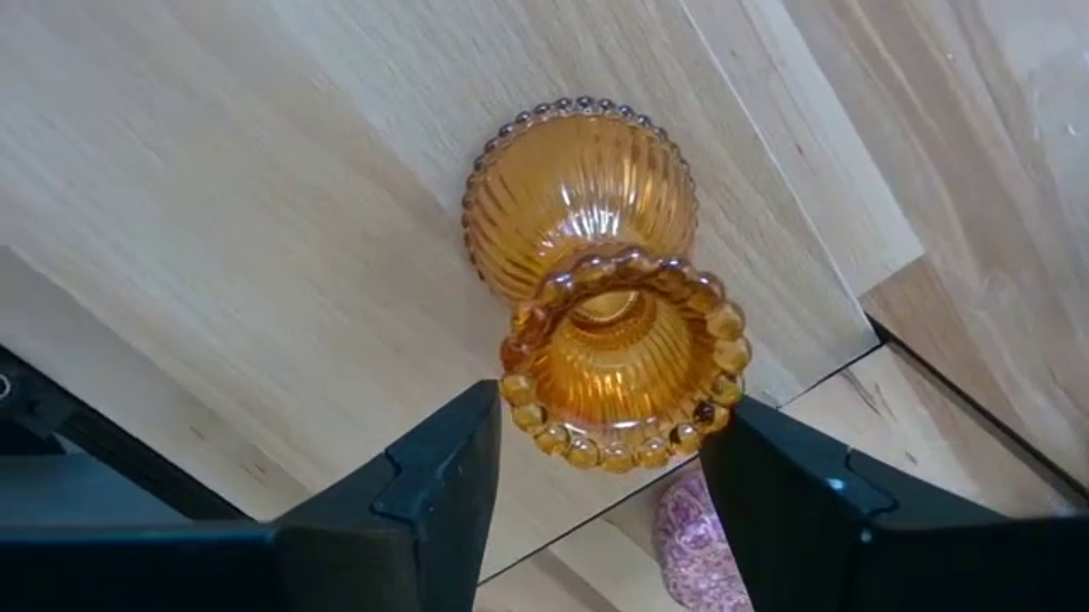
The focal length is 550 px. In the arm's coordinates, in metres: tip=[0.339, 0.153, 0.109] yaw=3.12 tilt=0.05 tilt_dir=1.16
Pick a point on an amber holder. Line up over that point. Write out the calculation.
Amber holder: at (625, 351)
Spot straight below the gripper: (607, 398)
Offset right in the picture ≈ 0.003 m
Offset up in the picture ≈ 0.012 m
Picture right, in the arm's axes = (cos(yaw), sin(yaw)) = (cos(3.12), sin(3.12)) = (-1.000, 0.022)
Picture up, in the arm's axes = (-sin(yaw), cos(yaw)) = (-0.022, -1.000)
Move = offset right × picture right + offset up × picture up = 0.003 × (-1.000, 0.022) + 0.012 × (-0.022, -1.000) = (-0.003, -0.012) m
New position = tip + move = (0.339, 0.153) + (-0.003, -0.012) = (0.336, 0.141) m
Length of the move = √((-0.003)² + (-0.012)²) = 0.012 m
Already lined up (within 0.02 m)? 0.012 < 0.02, so yes
